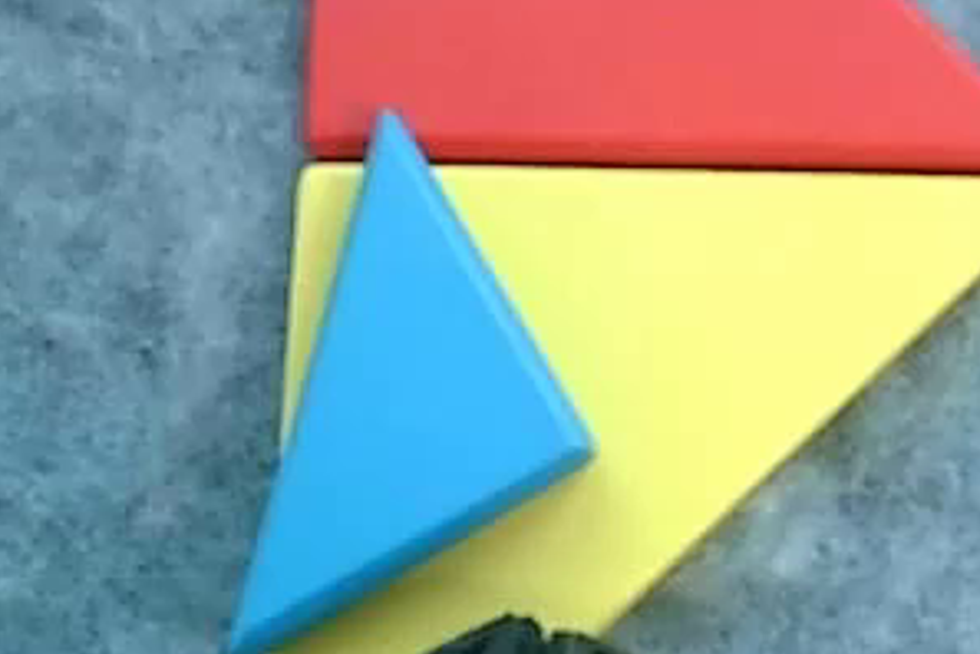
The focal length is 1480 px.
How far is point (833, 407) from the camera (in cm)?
12.5
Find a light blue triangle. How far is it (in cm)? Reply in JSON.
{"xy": [437, 421], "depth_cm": 11.9}
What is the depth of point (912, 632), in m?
0.133
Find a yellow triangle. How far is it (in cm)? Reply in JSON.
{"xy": [707, 312], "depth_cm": 12.7}
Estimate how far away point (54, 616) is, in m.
0.137
